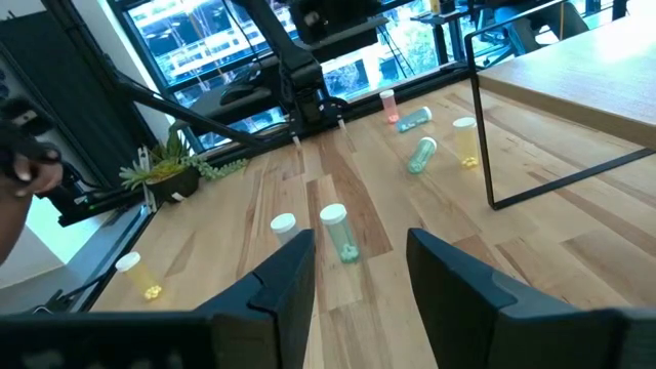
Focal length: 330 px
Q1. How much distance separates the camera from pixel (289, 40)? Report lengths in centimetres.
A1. 67.7 centimetres.

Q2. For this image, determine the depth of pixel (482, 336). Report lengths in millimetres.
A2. 63 millimetres.

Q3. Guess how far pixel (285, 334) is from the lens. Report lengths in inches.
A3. 2.6 inches.

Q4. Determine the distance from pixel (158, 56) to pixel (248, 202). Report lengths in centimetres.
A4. 339.5 centimetres.

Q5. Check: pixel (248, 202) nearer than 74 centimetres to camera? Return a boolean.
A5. True

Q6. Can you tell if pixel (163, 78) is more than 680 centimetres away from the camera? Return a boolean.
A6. False

